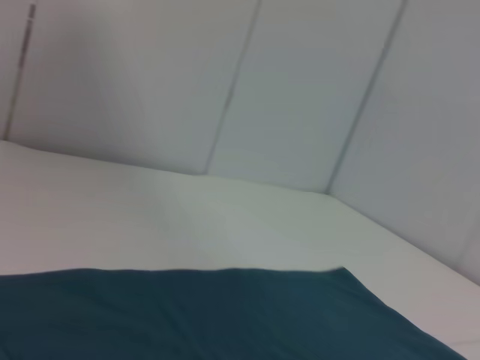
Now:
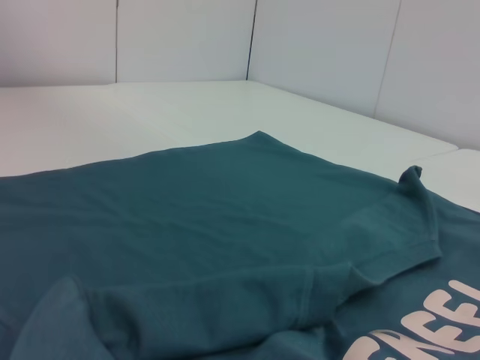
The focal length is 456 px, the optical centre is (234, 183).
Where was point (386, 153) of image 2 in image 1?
[474, 325]
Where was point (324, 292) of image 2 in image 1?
out of view
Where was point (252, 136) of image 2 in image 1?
[335, 271]
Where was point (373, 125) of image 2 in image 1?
[458, 282]
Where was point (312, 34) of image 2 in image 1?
[407, 170]
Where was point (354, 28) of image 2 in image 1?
[454, 176]
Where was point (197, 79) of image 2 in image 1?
[281, 184]
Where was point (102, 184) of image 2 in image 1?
[182, 299]
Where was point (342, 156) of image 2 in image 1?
[427, 318]
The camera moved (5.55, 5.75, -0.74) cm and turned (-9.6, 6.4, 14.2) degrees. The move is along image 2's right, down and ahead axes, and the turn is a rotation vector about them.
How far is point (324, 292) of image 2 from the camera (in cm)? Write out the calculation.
Match in image 1: out of view, so can't triangulate
Depth by eye ≈ 34.9 cm
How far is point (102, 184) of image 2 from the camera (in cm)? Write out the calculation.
Match in image 1: (182, 299)
Lens distortion: small
Corrected for the turn = (182, 299) rotated by (9.6, -6.4, -14.2) degrees = (153, 237)
Parallax in y = 237 - 184 = 53 px
Pixels from centre = 237 - 183 = 54 px
Depth = (focal length * move down - pixels from centre * move ahead) / parallax = (456 * 5.75 - 54 * (-0.74)) / 53 = (2622 - (-39.96)) / 53 = 2661.96 / 53 = 50.2 cm
